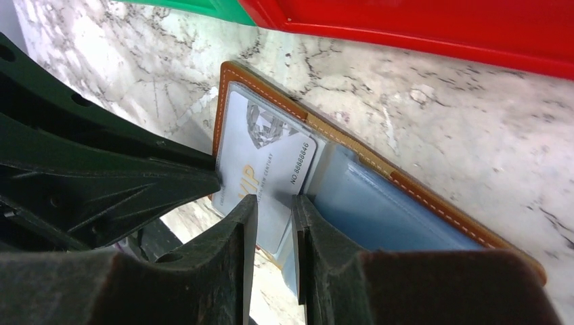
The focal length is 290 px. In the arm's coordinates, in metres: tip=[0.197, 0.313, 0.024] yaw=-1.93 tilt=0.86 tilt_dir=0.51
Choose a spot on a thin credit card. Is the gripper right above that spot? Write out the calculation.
Thin credit card: pixel (268, 148)
Where the gripper would land: (284, 196)
Offset right in the picture ≈ -0.009 m
Offset up in the picture ≈ 0.025 m
Picture right, in the arm's axes = (cos(yaw), sin(yaw)) = (cos(-1.93), sin(-1.93)) = (-0.352, -0.936)
Picture up, in the arm's axes = (-sin(yaw), cos(yaw)) = (0.936, -0.352)
Move = offset right × picture right + offset up × picture up = -0.009 × (-0.352, -0.936) + 0.025 × (0.936, -0.352) = (0.027, 0.000) m
New position = tip + move = (0.197, 0.313) + (0.027, 0.000) = (0.224, 0.313) m
Distance to move = √(0.027² + 0.000²) = 0.027 m
Lined up (within 0.02 m)? 0.027 ≥ 0.02, so no
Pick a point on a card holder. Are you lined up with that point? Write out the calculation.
Card holder: pixel (389, 213)
Where the gripper would land: (284, 196)
Offset right in the picture ≈ 0.055 m
Offset up in the picture ≈ 0.010 m, ignoring height (the point only appears below the landing spot because of the viewpoint)
Picture right, in the arm's axes = (cos(yaw), sin(yaw)) = (cos(-1.93), sin(-1.93)) = (-0.352, -0.936)
Picture up, in the arm's axes = (-sin(yaw), cos(yaw)) = (0.936, -0.352)
Move = offset right × picture right + offset up × picture up = 0.055 × (-0.352, -0.936) + 0.010 × (0.936, -0.352) = (-0.010, -0.055) m
New position = tip + move = (0.197, 0.313) + (-0.010, -0.055) = (0.187, 0.258) m
Distance to move = √((-0.010)² + (-0.055)²) = 0.056 m
Lined up (within 0.02 m)? 0.056 ≥ 0.02, so no
